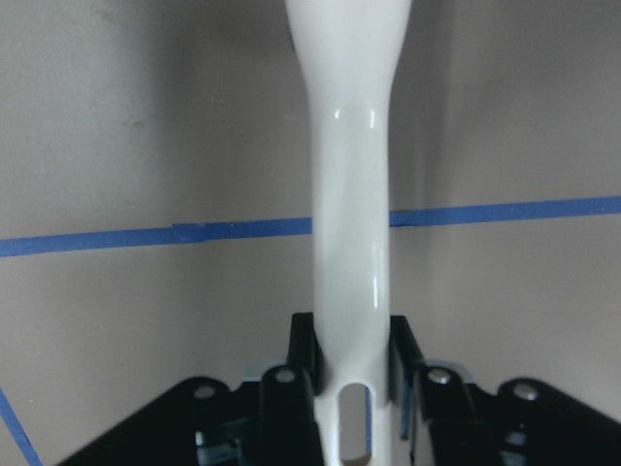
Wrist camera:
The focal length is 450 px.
### point column 277, row 189 further than 10 cm from cam
Yes or no?
yes

### Depth estimate for point column 222, row 434, please. Give it in centimetres.
10.2 cm

### Is point column 279, row 112 further away from the camera than point column 351, row 167? Yes or no?
yes

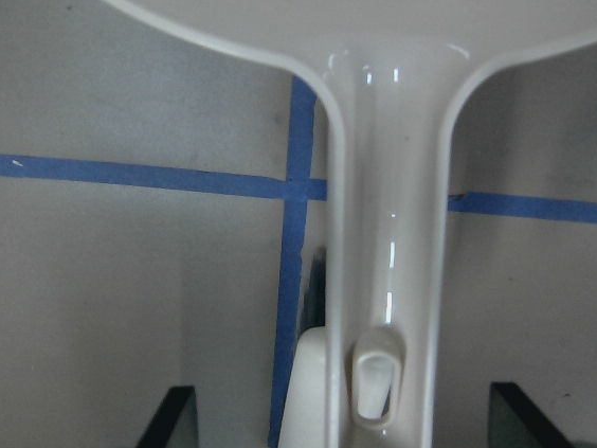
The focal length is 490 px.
### point column 48, row 311 further than 60 cm from cam
Yes or no?
no

### Depth estimate for point column 532, row 236, please. Give it in centimetres.
21.0 cm

### Is point column 247, row 164 further away from the camera than point column 494, row 401? Yes or no?
yes

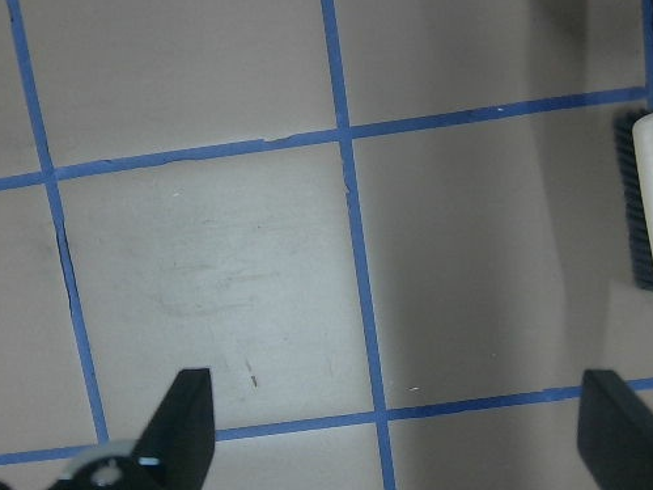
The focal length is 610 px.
### point column 584, row 64 further than 20 cm from cam
Yes or no?
yes

### Depth estimate for point column 614, row 5, please. Give it in centimetres.
44.8 cm

